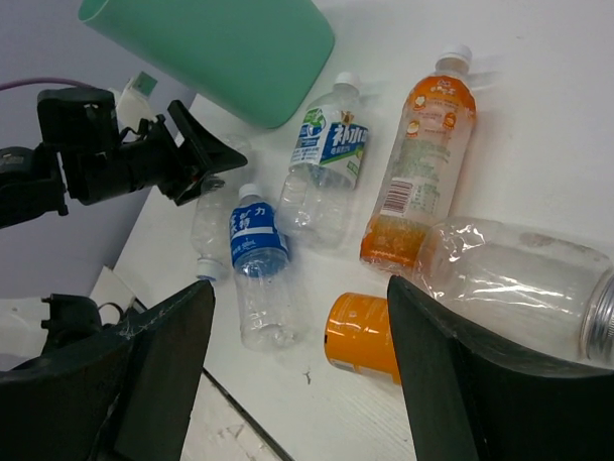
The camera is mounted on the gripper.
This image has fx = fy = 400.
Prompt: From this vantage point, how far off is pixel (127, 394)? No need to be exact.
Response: 0.08 metres

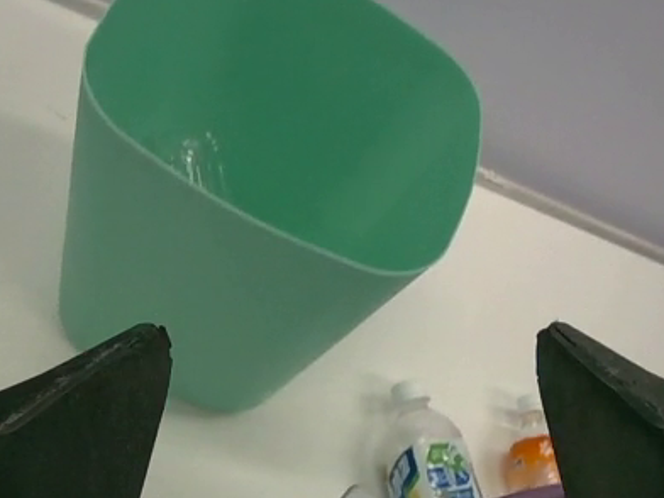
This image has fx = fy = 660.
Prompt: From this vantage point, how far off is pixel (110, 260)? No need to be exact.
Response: 0.39 metres

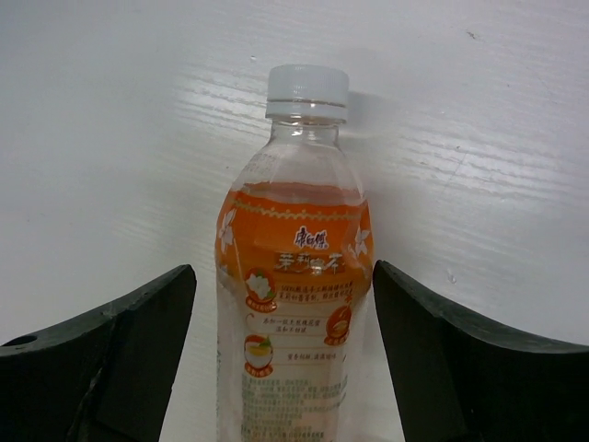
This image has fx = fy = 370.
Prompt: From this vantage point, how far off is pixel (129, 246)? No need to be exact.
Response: 0.20 metres

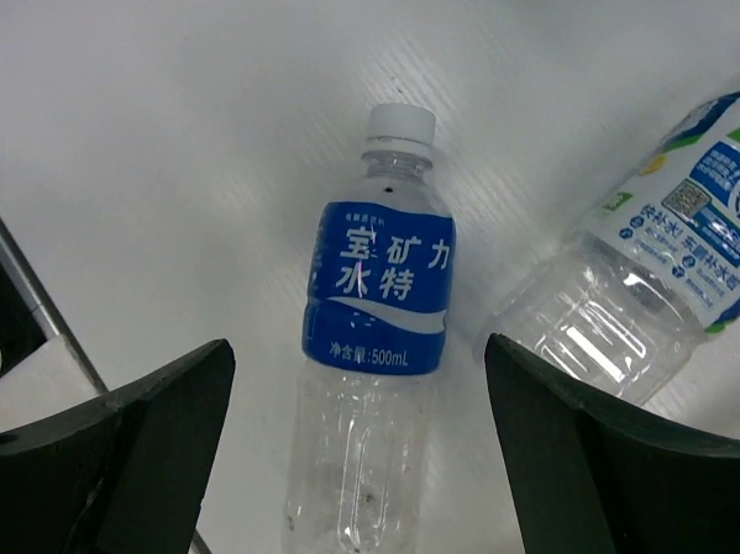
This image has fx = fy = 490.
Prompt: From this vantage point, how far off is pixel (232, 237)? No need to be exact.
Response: 0.28 metres

